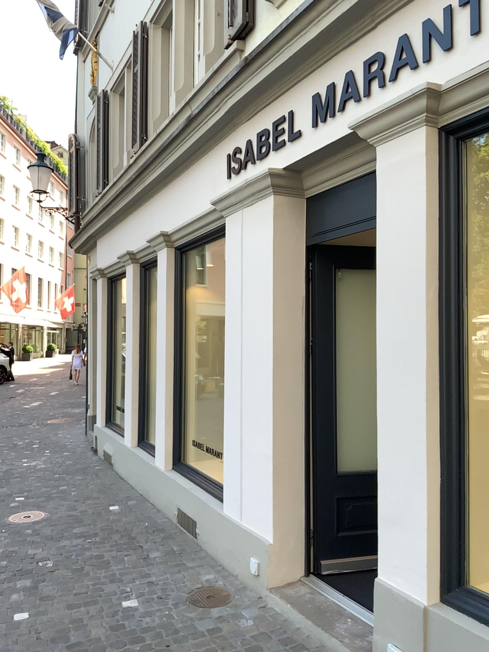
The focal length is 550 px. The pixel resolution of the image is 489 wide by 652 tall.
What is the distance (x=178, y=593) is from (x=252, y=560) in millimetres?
511

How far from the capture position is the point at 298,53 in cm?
302

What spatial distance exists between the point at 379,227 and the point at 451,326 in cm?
57

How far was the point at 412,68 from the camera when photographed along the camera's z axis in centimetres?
241

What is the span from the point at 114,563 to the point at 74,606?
2.10 ft

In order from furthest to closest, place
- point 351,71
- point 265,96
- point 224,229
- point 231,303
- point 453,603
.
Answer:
1. point 224,229
2. point 231,303
3. point 265,96
4. point 351,71
5. point 453,603

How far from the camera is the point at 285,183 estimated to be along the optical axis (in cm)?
348

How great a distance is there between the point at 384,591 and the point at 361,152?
7.33ft

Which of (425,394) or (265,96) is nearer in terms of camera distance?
(425,394)

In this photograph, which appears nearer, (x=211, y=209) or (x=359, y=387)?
(x=359, y=387)

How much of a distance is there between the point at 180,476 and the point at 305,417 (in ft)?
5.75

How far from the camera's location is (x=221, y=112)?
12.5 ft

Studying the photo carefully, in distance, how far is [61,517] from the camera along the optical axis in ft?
16.3

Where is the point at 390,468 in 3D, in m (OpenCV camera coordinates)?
(0.66, 0.66, 2.48)

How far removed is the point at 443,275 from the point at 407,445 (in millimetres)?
764

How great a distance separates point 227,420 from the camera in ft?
12.3

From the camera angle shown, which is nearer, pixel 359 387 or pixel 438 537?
pixel 438 537

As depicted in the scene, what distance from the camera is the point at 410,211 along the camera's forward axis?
7.94ft

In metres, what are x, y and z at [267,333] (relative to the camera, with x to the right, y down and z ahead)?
(0.14, 0.06, 3.54)

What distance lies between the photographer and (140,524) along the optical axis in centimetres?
478

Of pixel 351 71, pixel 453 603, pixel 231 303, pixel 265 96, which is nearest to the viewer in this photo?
pixel 453 603

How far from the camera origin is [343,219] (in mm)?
3527

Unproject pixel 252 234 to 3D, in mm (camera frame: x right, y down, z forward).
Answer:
(44, -603, 3660)
